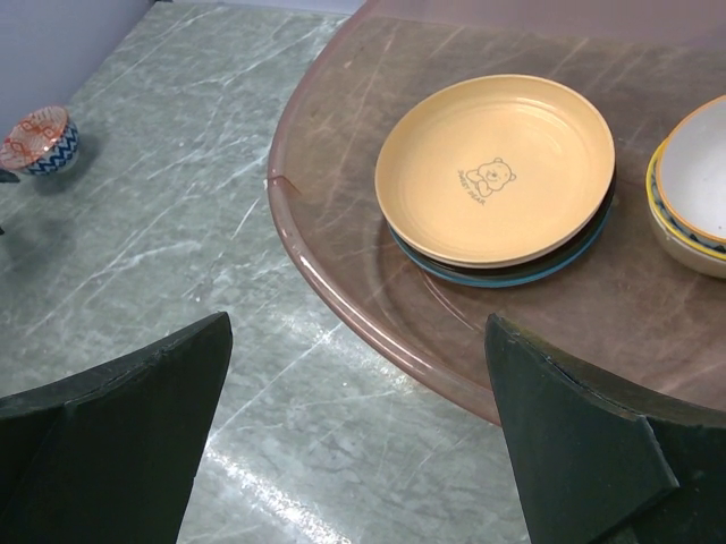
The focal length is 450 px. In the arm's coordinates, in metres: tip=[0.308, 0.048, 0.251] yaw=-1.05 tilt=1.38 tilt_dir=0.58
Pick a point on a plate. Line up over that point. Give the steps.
Plate: pixel (492, 172)
Going straight down, the gripper lands at: (456, 432)
Offset right in the picture ≈ 0.058 m
Offset up in the picture ≈ 0.214 m
Picture right, in the arm's axes = (cos(yaw), sin(yaw)) = (cos(-1.05), sin(-1.05)) = (0.498, -0.867)
Picture up, in the arm's axes = (-sin(yaw), cos(yaw)) = (0.867, 0.498)
Move = offset right × picture right + offset up × picture up = 0.058 × (0.498, -0.867) + 0.214 × (0.867, 0.498) = (0.214, 0.056) m
Target = tip + move = (0.308, 0.048) + (0.214, 0.056) = (0.522, 0.104) m
Distance to move = √(0.214² + 0.056²) = 0.221 m
Lined up before the move (within 0.02 m)? 0.221 ≥ 0.02, so no
